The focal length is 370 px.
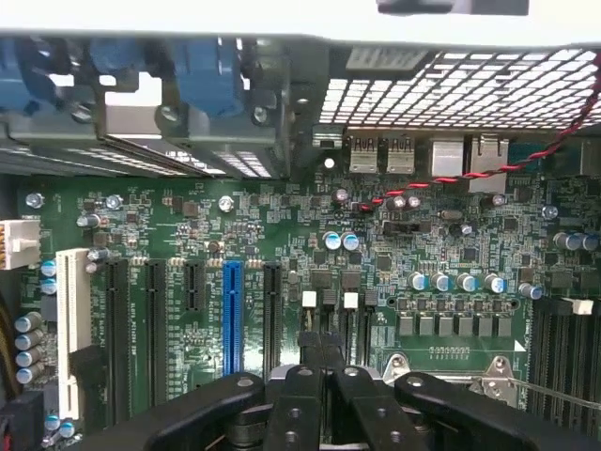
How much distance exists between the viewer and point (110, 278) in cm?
18.7

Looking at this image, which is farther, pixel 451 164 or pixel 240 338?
pixel 240 338

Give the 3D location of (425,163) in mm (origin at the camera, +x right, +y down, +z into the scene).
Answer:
(59, -31, 173)

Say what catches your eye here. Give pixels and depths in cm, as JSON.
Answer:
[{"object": "motherboard", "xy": [282, 235], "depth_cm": 19.4}]

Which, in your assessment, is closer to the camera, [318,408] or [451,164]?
[318,408]

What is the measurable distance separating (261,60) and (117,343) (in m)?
0.17

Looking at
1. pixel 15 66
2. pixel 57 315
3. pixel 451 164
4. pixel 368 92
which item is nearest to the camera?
pixel 15 66

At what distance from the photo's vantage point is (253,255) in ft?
0.64

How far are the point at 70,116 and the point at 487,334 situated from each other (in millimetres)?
201

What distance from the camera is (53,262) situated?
0.19m

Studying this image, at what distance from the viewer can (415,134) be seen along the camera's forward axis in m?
0.16

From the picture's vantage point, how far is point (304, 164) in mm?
191

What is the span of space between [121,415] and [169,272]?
3.15 inches

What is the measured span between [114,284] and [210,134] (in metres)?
0.14

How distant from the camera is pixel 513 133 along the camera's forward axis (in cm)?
15.8

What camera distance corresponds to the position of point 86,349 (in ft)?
0.59

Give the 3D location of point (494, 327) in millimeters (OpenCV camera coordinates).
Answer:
(103, 51, 194)

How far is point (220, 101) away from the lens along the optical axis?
0.242 ft
